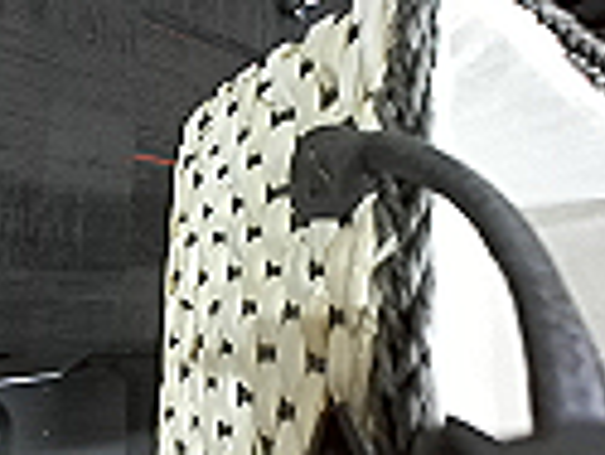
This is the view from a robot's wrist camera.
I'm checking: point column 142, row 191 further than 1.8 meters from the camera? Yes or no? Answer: no
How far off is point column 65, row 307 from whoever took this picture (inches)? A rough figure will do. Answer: 31 inches
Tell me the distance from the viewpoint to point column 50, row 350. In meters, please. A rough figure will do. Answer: 0.74 meters
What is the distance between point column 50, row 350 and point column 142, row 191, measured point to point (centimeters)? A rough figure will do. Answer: 37 centimeters
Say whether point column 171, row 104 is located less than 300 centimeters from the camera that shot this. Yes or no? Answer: yes
